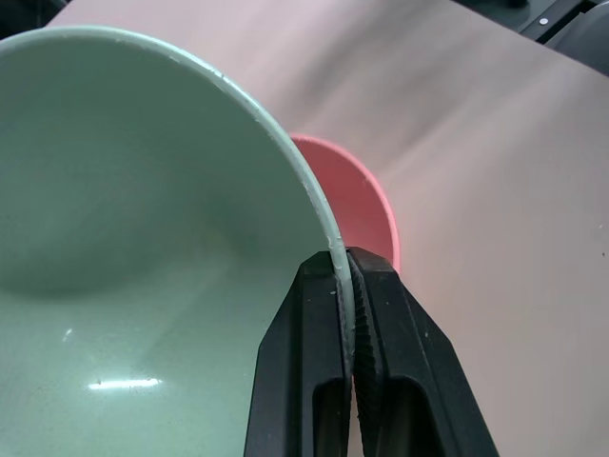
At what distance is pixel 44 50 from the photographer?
3.32 inches

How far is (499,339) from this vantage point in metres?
0.176

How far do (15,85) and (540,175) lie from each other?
0.721 ft

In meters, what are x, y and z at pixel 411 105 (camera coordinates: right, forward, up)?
(0.067, 0.234, 0.079)

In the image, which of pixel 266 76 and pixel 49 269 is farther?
pixel 266 76

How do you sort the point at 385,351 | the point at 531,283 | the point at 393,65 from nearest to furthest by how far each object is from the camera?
the point at 385,351 → the point at 531,283 → the point at 393,65

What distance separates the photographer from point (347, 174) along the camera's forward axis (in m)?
0.181

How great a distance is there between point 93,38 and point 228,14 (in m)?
0.291

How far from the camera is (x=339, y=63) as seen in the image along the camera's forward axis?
0.865 ft

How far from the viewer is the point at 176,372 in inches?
4.95

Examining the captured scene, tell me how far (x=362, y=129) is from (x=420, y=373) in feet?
0.665

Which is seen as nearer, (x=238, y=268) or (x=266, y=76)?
(x=238, y=268)

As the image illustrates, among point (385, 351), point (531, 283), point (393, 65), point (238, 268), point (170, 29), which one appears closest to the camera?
point (385, 351)

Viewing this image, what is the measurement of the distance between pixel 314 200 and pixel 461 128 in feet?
0.586

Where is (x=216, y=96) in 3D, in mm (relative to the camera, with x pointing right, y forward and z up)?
(-18, 78, 28)

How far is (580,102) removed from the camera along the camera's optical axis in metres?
0.197

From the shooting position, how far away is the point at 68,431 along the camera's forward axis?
126mm

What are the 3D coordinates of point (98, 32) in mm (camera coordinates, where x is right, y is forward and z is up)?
(-43, 77, 41)

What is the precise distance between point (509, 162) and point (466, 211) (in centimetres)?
3.6

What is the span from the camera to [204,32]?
1.089ft

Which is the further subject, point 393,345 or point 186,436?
point 186,436

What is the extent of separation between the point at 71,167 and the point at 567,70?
24.5 cm

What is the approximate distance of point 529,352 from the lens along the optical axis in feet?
0.557
